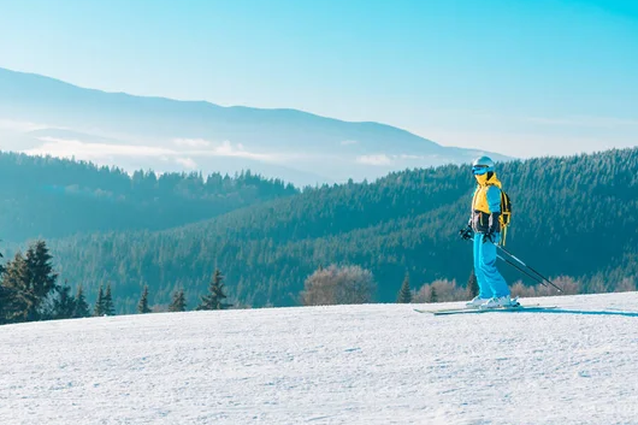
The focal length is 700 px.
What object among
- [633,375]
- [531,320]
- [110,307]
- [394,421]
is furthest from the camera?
[110,307]

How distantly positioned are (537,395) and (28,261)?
98.0 feet

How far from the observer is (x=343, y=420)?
6.27 meters

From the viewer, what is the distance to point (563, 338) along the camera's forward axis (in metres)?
9.18

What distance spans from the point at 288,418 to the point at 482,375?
2363mm

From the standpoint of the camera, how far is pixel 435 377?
7.53 metres

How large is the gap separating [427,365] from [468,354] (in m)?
0.71

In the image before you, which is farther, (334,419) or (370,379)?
(370,379)

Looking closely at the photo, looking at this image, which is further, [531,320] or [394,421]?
[531,320]

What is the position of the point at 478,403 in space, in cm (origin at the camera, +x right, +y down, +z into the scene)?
(150, 180, 661)

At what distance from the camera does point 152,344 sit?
9.79 m

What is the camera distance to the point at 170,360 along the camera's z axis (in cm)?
872

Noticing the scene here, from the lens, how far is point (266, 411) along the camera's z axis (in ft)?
21.6

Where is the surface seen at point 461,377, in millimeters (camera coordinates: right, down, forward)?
(1523, 1761, 7497)

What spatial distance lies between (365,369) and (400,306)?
570 cm

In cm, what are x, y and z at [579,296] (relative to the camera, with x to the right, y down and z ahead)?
(526, 170, 1414)

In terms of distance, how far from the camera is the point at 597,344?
8797mm

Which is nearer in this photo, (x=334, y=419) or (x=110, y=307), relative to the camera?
(x=334, y=419)

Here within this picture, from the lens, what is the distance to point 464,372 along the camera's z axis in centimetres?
768

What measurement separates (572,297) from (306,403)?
8.88 metres

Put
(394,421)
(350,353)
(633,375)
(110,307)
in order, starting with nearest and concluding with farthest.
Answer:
(394,421) < (633,375) < (350,353) < (110,307)

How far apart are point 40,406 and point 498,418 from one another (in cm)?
437

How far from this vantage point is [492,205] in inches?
485
